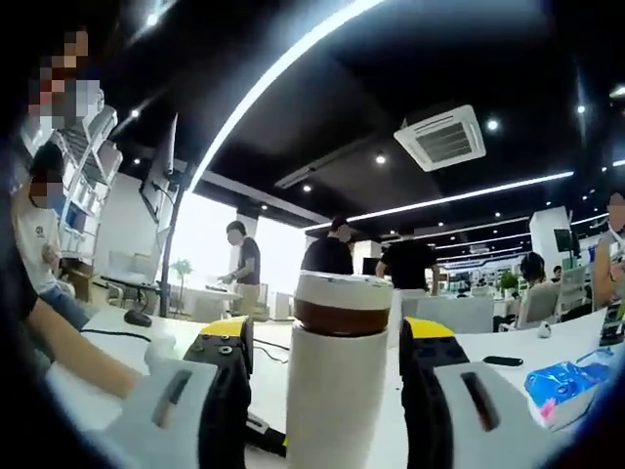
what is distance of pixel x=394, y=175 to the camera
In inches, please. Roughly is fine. 130in.
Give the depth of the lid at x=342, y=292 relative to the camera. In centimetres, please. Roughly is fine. 10cm.
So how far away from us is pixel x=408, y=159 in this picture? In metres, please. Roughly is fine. 2.86m.
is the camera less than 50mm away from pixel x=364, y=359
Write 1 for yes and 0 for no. 0
